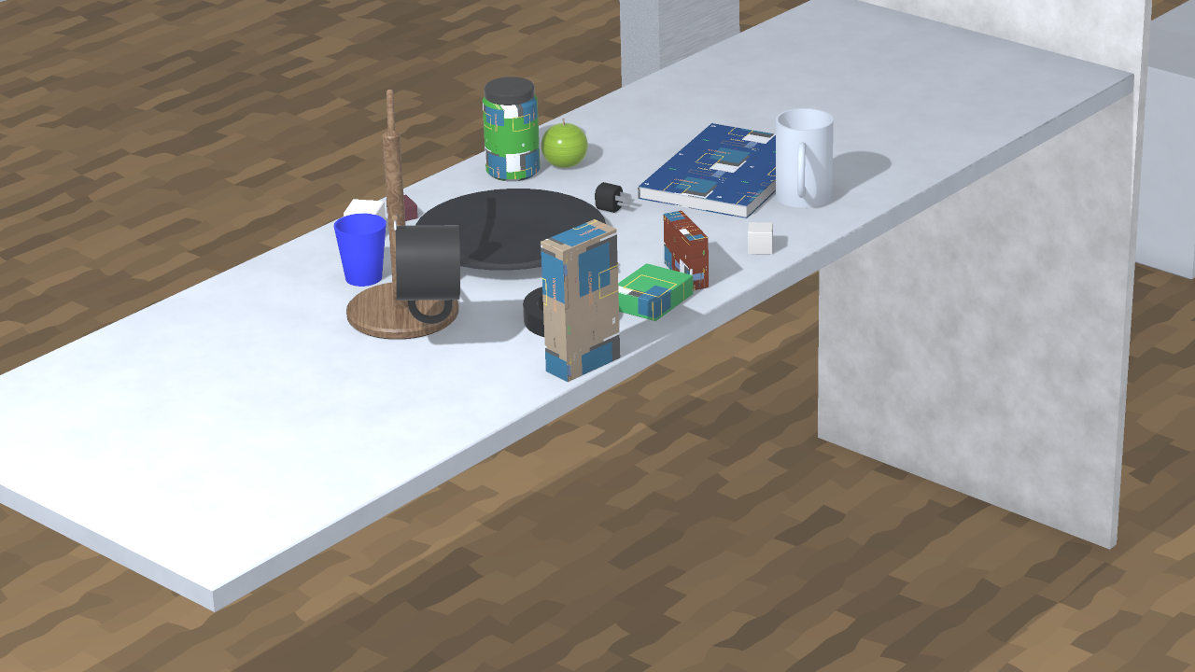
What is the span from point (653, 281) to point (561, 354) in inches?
9.14

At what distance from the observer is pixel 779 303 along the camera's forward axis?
17.549 ft

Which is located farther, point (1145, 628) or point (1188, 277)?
point (1188, 277)

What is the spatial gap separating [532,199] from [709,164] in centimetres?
25.6

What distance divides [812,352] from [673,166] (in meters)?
1.350

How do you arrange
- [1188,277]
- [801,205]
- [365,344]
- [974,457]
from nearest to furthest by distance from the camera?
[365,344] → [801,205] → [974,457] → [1188,277]

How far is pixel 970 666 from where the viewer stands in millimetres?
4259

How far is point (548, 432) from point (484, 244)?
1258mm

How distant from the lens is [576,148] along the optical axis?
12.785ft

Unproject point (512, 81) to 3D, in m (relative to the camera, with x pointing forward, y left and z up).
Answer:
(3.876, 0.116, 0.346)

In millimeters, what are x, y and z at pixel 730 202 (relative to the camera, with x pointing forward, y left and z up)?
(3770, -176, 177)

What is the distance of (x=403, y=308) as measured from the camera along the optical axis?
3527mm

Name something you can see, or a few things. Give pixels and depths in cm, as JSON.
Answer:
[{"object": "plug", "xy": [611, 197], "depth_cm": 377.5}, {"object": "block", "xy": [760, 238], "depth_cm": 365.8}]

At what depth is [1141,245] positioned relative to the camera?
17.828ft

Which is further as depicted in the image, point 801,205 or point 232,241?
point 232,241

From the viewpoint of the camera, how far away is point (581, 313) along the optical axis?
3349mm

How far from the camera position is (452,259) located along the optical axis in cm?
335.5

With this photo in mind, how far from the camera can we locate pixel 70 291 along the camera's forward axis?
547.8cm
